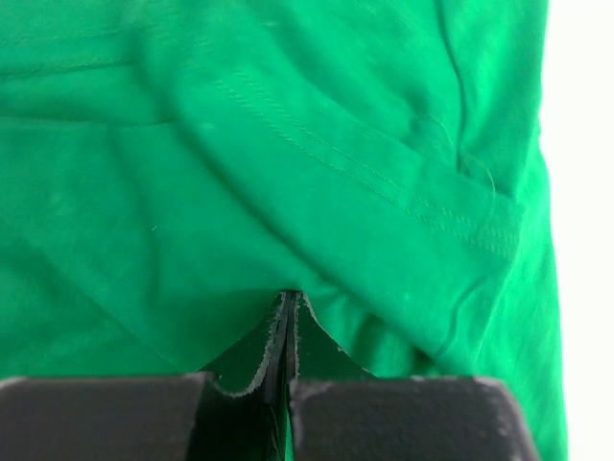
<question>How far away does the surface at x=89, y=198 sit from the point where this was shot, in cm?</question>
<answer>14</answer>
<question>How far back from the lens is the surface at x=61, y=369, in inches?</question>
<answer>5</answer>
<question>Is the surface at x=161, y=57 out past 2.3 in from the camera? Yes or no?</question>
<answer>Yes</answer>
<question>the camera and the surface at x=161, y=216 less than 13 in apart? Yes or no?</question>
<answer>Yes</answer>
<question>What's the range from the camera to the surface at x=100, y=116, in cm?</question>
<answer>14</answer>
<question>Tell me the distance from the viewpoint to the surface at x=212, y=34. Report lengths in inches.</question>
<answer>6</answer>
